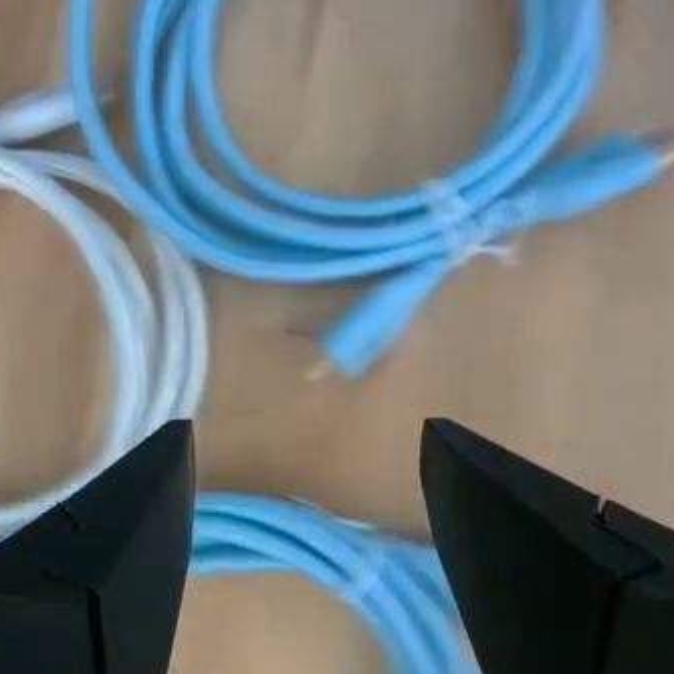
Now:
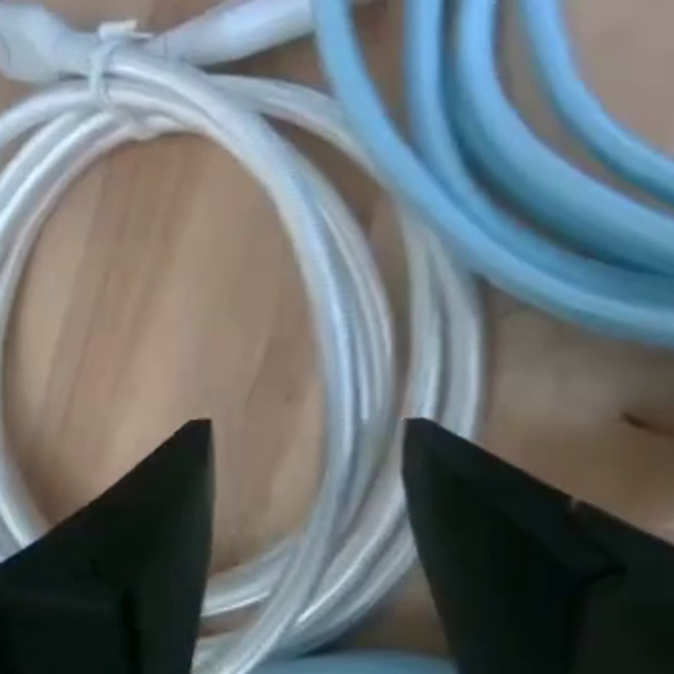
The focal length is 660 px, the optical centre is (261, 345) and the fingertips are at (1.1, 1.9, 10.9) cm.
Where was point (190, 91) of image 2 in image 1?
out of view
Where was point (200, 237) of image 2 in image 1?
[12, 259]
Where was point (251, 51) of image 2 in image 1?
[38, 134]
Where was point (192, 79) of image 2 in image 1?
out of view
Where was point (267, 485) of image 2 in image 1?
[81, 420]
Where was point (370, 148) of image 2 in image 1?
[123, 192]
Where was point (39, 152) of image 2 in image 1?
out of view
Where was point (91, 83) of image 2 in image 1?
out of view
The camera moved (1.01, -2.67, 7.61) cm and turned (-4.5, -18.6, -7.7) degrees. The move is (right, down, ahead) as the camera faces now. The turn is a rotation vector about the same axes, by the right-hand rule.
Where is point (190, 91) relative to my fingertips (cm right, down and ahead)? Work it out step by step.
Same point in image 1: out of view, so can't triangulate
Depth by eye ≈ 13.6 cm
Right of the camera = (x - centre x) · depth / focal length = (190 - 261) · 13.6 / 660 = -1.5 cm
Down from the camera = (y - centre y) · depth / focal length = (91 - 345) · 13.6 / 660 = -5.2 cm
Offset = (right, down, depth) - fingertips = (-1.5, -5.2, 13.6) - (1.1, 1.9, 10.9) = (-2.6, -7.1, 2.7) cm
Between the fingers? no
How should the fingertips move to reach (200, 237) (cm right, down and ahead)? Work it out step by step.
Same point in image 1: (12, 259)
Lens distortion: small
With the camera's turn undone = (12, 259) rotated by (4.5, 18.6, 7.7) degrees = (251, 195)
Disparity in x = 251 - 200 = 51 px
Pixels from centre = 251 - 261 = -10 px
Depth = (focal length · move right - pixels from centre · move ahead) / disparity = (660 · 1.01 - (-10) · 7.61) / 51 = (666.6 - (-76.1)) / 51 = 742.7 / 51 = 14.6 cm
Right of the camera = (x - centre x) · depth / focal length = (200 - 261) · 14.6 / 660 = -1.3 cm
Down from the camera = (y - centre y) · depth / focal length = (237 - 345) · 14.6 / 660 = -2.4 cm
Offset = (right, down, depth) - fingertips = (-1.3, -2.4, 14.6) - (1.1, 1.9, 10.9) = (-2.4, -4.3, 3.7) cm
Between the fingers? no
